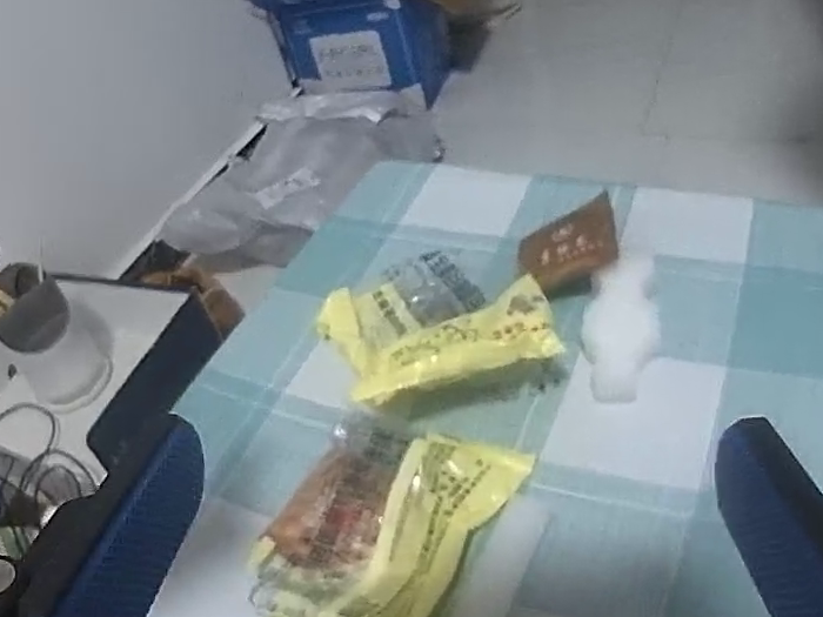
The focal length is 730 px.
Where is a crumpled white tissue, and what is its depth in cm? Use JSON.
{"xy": [621, 334], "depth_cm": 33.8}
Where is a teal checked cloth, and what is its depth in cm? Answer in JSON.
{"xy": [796, 410], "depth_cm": 30.3}
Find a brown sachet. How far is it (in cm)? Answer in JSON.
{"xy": [570, 248], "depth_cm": 39.4}
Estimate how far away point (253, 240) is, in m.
1.09
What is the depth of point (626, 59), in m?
1.50
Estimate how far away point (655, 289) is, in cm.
38.3
